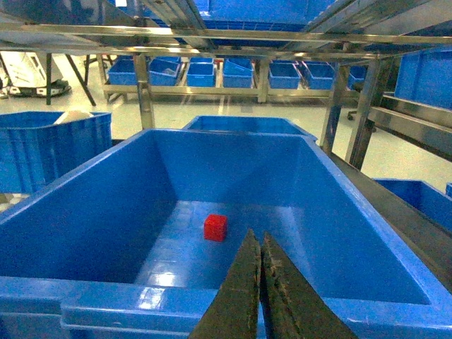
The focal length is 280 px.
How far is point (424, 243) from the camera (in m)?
0.54
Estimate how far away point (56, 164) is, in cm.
71.3
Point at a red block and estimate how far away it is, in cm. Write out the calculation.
Pixel: (215, 224)
Opposite edges: (215, 215), (215, 240)
Apparent size = 240 - 215 = 25 px
Physical size ≈ 4.6 cm
Depth = focal length · physical size / apparent size = 280 · 4.6 / 25 = 51.5 cm
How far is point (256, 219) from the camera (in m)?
0.60
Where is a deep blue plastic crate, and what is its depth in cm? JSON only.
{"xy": [39, 151], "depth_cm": 66.0}
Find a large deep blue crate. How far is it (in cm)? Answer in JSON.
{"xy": [203, 123], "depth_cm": 99.9}
